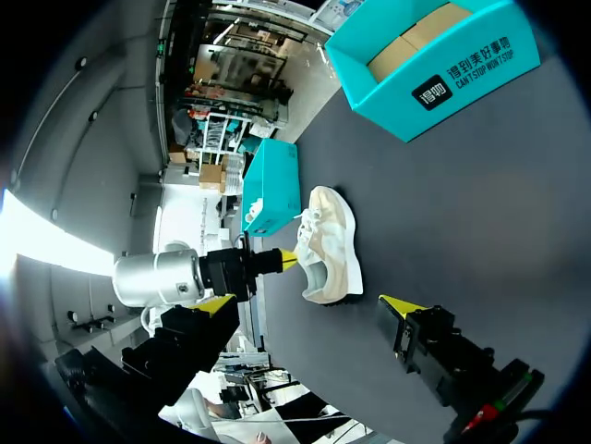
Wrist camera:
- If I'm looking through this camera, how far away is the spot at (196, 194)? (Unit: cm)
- Its depth is about 453.7 centimeters.
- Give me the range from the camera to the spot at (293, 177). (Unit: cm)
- 68.4 centimeters or so.
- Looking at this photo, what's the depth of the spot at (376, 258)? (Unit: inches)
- Close to 14.6 inches.
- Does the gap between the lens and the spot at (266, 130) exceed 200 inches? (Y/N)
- N
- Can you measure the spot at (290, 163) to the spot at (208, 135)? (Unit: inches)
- Roughly 138.6 inches.
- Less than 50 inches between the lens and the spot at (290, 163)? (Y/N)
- Y
